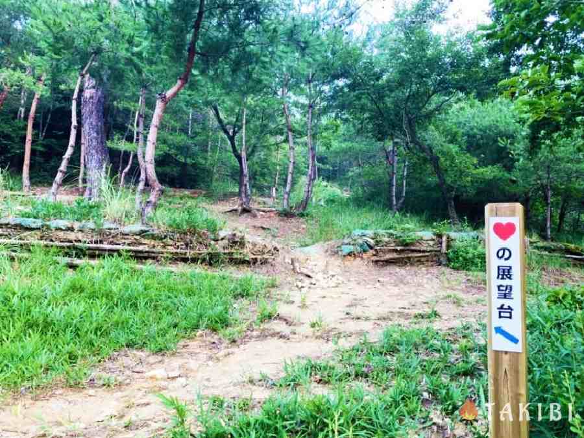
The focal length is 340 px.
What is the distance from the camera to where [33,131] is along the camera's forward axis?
568 inches

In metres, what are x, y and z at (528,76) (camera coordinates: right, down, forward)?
(1.82, -1.09, 2.61)

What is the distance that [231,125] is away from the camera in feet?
36.6

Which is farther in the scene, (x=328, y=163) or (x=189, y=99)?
(x=328, y=163)

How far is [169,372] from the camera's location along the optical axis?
245 cm

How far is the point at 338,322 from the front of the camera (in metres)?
3.37

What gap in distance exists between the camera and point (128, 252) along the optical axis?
4512 millimetres

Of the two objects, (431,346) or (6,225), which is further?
(6,225)

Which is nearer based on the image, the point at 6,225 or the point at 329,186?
the point at 6,225

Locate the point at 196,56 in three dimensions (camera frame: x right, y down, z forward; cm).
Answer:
(-162, -276, 575)

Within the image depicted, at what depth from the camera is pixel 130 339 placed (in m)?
2.81

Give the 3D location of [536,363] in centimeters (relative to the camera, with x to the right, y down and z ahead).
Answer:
(136, 80, 189)

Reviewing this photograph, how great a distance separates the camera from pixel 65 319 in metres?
2.83

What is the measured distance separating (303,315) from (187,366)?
1.41 metres

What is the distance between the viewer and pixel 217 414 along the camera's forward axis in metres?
1.77

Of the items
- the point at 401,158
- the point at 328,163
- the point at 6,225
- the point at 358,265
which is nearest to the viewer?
the point at 6,225

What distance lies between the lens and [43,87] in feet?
32.3

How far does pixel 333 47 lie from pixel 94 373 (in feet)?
30.1

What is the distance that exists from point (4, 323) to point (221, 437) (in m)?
2.30

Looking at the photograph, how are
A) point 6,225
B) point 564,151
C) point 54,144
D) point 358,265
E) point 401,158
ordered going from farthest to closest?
point 54,144
point 401,158
point 564,151
point 358,265
point 6,225

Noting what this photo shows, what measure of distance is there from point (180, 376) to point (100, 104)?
28.8ft

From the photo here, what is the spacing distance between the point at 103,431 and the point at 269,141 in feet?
37.4

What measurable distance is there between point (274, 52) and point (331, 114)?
579 cm
